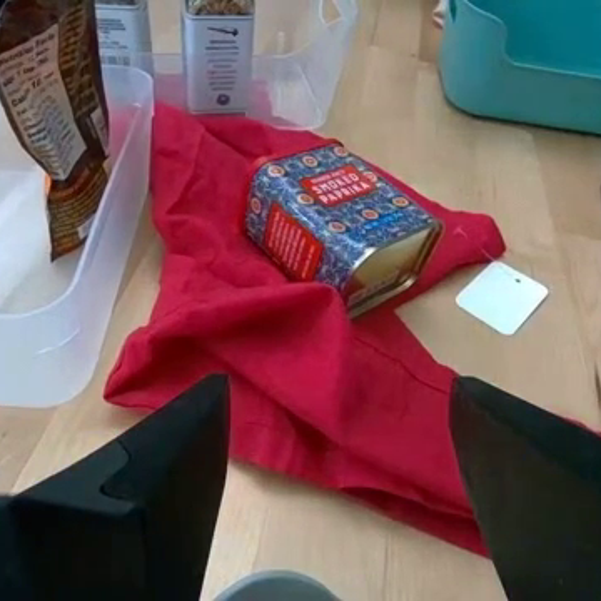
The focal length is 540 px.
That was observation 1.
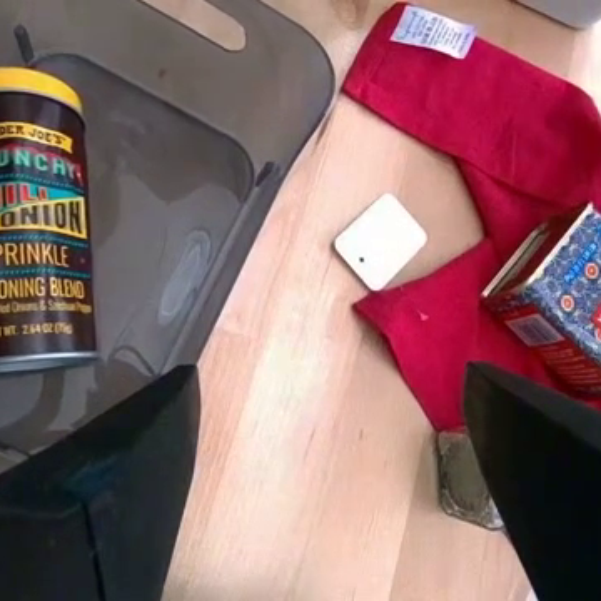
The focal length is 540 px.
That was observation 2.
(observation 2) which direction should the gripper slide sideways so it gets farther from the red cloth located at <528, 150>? Left
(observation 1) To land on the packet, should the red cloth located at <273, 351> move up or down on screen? Up
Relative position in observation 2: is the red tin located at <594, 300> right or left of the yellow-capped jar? Right
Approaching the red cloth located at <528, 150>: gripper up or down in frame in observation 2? Up
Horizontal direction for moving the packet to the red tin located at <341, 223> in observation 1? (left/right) Right
